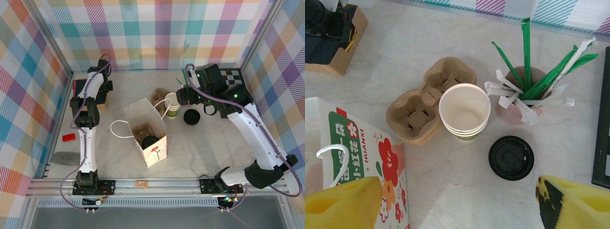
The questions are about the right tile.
Question: is the loose lid near (511,158) over 2 in wide
(a) Yes (b) No
Answer: a

